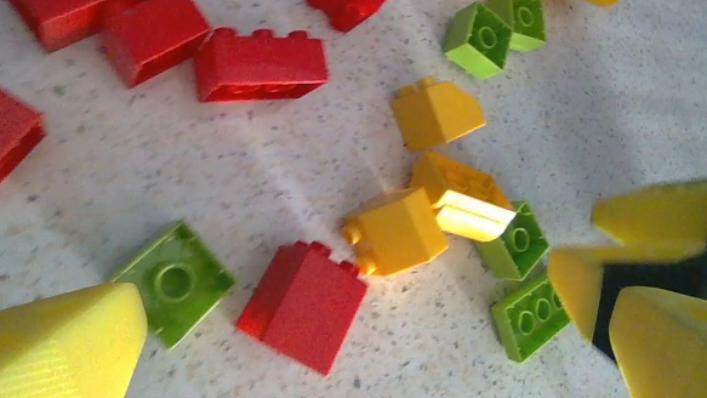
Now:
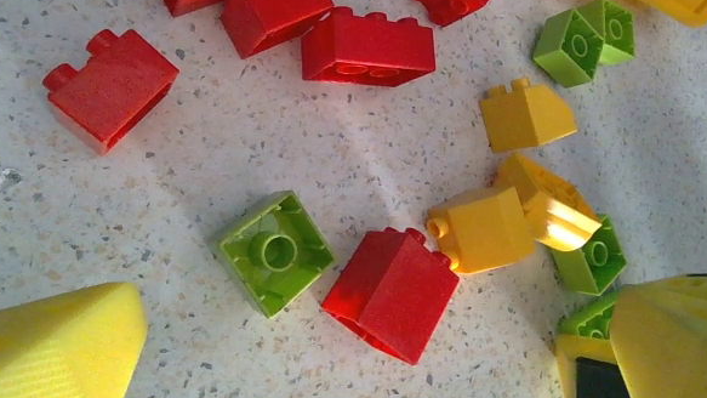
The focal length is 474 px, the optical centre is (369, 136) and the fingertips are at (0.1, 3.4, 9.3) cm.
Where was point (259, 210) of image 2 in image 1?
[152, 241]
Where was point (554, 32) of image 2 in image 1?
[461, 26]
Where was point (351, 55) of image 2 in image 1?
[237, 76]
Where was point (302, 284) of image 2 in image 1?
[203, 310]
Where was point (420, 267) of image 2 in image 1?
[324, 279]
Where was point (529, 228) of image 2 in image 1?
[442, 226]
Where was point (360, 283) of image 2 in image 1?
[269, 300]
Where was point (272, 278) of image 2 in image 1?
[171, 308]
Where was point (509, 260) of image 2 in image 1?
[424, 258]
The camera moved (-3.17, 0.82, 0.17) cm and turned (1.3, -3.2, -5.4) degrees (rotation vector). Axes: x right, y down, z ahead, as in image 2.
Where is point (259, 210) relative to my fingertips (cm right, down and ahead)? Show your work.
Same point in image 1: (152, 241)
Lens distortion: small
With the camera's turn undone = (152, 241) rotated by (-1.3, 3.2, 5.4) degrees = (173, 230)
Shift in x = 173 − 259 = -86 px
Pixels from centre = 173 − 369 = -196 px
Depth = (focal length × move right − pixels from centre × move ahead) ÷ shift = (474 × (-3.17) − (-196) × 0.17) ÷ (-86) = (-1502.58 − (-33.32)) ÷ (-86) = -1469.26 ÷ (-86) = 17.1 cm
Right of the camera = (x − centre x) × depth ÷ focal length = (259 − 369) × 17.1 ÷ 474 = -4.0 cm
Down from the camera = (y − centre y) × depth ÷ focal length = (210 − 136) × 17.1 ÷ 474 = 2.7 cm
From the fingertips = (right, down, depth) − fingertips = (-4.0, 2.7, 17.1) − (0.1, 3.4, 9.3) = (-4.1, -0.7, 7.8) cm
Is that point where the fingertips would close? no
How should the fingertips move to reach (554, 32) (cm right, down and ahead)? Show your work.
Same point in image 1: (461, 26)
Lens distortion: small
With the camera's turn undone = (461, 26) rotated by (-1.3, 3.2, 5.4) degrees = (498, 46)
Shift in x = 498 − 554 = -56 px
Pixels from centre = 498 − 369 = 129 px
Depth = (focal length × move right − pixels from centre × move ahead) ÷ shift = (474 × (-3.17) − 129 × 0.17) ÷ (-56) = (-1502.58 − 21.93) ÷ (-56) = -1524.51 ÷ (-56) = 27.2 cm
Right of the camera = (x − centre x) × depth ÷ focal length = (554 − 369) × 27.2 ÷ 474 = 10.6 cm
Down from the camera = (y − centre y) × depth ÷ focal length = (32 − 136) × 27.2 ÷ 474 = -6.0 cm
From the fingertips = (right, down, depth) − fingertips = (10.6, -6.0, 27.2) − (0.1, 3.4, 9.3) = (10.5, -9.4, 17.9) cm
Is that point where the fingertips would close? no
